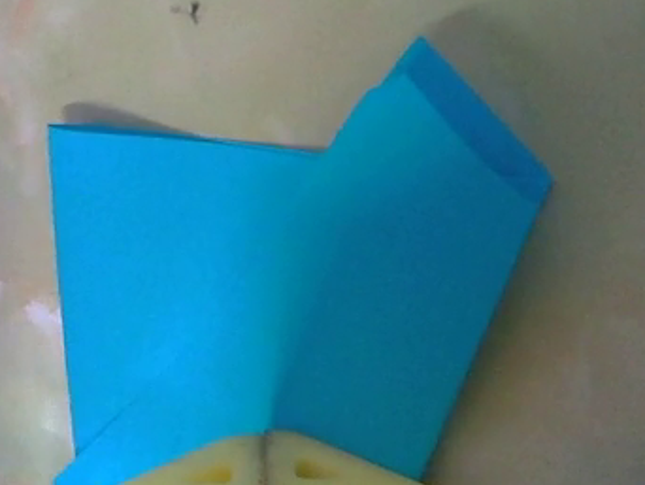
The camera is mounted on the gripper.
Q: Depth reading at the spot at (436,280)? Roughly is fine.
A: 3 inches.
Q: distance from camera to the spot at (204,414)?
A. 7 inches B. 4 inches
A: B
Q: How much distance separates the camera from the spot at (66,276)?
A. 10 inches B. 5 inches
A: B
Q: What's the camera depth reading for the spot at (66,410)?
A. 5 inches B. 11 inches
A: A
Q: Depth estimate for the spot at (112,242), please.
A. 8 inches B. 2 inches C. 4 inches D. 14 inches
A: C
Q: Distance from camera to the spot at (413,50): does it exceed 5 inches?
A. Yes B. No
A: B
